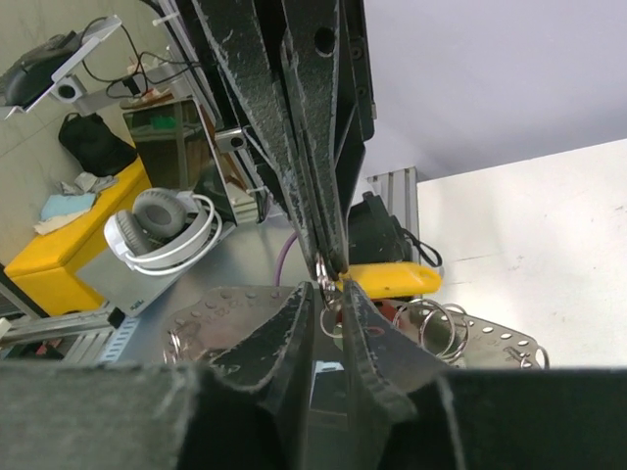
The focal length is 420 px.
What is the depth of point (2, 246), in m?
2.224
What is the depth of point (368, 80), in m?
0.187
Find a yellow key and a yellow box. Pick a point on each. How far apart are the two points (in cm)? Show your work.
Yellow key: at (387, 279), depth: about 16.1 cm
Yellow box: at (58, 252), depth: about 210.7 cm
Difference in the image plane: about 139.6 cm
Depth difference = 210.7 - 16.1 = 194.6 cm
Straight-line distance = sqrt(difference in the image plane^2 + depth difference^2) = sqrt(139.6^2 + 194.6^2) = 239.5 cm
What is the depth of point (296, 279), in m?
0.636
